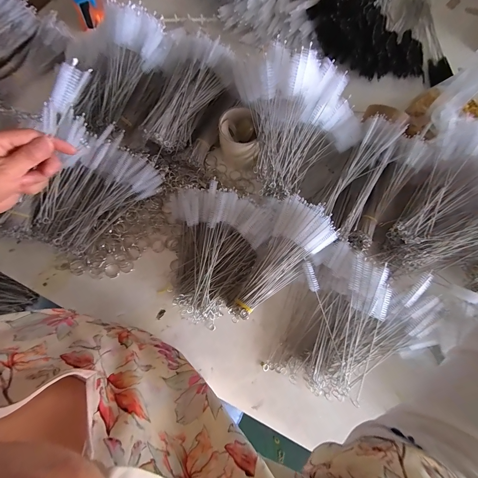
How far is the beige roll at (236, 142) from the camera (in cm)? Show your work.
Edges: (230, 108), (245, 169)
True size ≈ 12.2 cm
Size in the image = √((245 − 230)² + (169 − 108)²) = 63 px
Focal length ≈ 240 px
Depth = focal length × true size ÷ size in the image = 240 × 12.2 ÷ 63 = 46.5 cm
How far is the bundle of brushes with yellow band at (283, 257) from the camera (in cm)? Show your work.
Edges: (230, 311), (329, 217)
True size ≈ 21.7 cm
Size in the image = √((329 − 230)² + (311 − 217)²) = 137 px
Depth = focal length × true size ÷ size in the image = 240 × 21.7 ÷ 137 = 38.0 cm
